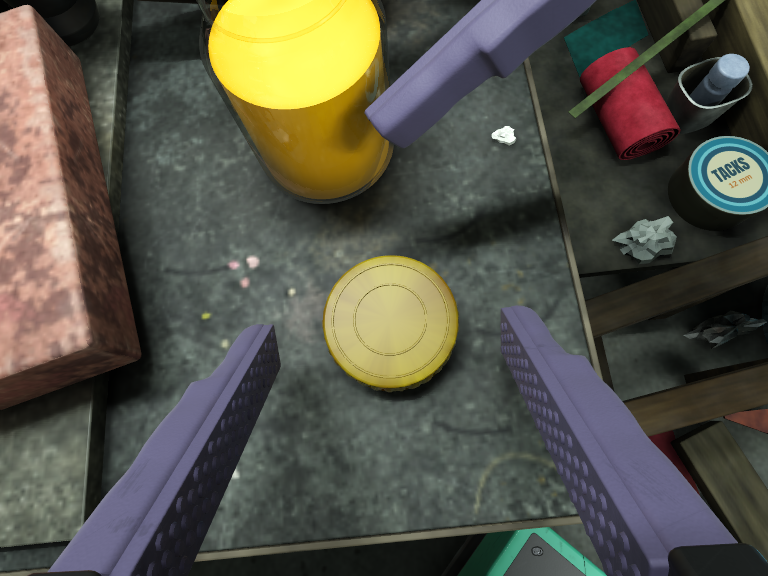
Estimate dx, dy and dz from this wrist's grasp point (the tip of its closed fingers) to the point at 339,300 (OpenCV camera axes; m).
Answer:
(-0.019, -0.012, 0.021)

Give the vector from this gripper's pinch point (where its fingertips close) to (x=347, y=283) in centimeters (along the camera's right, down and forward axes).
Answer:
(-1.6, -1.9, 2.2)

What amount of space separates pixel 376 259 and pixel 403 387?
2.04 inches

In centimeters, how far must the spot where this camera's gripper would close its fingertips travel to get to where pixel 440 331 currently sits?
2.5

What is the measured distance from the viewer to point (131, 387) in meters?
0.199

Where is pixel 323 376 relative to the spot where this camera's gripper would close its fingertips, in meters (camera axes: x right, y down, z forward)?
(-0.026, 0.019, 0.028)

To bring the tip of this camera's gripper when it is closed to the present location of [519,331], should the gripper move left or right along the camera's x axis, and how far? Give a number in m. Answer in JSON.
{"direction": "right", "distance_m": 0.039}

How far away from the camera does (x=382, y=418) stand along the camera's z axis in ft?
0.620

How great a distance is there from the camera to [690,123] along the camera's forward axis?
59.2 centimetres

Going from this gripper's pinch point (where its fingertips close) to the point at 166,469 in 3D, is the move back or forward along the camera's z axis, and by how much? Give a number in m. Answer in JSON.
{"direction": "back", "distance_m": 0.071}

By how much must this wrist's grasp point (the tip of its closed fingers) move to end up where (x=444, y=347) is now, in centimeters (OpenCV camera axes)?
(2.2, 0.5, 1.3)

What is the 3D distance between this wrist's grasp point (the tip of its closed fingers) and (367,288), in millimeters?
29

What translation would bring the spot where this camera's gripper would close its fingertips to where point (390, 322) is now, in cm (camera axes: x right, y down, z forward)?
(0.1, -0.4, 1.7)

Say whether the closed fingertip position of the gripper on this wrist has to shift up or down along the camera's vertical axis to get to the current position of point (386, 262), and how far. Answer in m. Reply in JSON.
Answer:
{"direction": "up", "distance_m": 0.028}

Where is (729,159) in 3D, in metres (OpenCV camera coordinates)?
(0.397, -0.148, 0.547)

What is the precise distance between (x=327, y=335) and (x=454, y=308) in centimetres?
5.0

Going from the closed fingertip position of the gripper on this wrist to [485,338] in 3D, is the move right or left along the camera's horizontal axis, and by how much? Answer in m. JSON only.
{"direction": "right", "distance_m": 0.040}

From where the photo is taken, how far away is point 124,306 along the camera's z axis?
19.0 centimetres

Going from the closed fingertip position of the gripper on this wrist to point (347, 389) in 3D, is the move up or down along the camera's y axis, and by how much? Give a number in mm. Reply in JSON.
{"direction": "down", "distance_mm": 24}
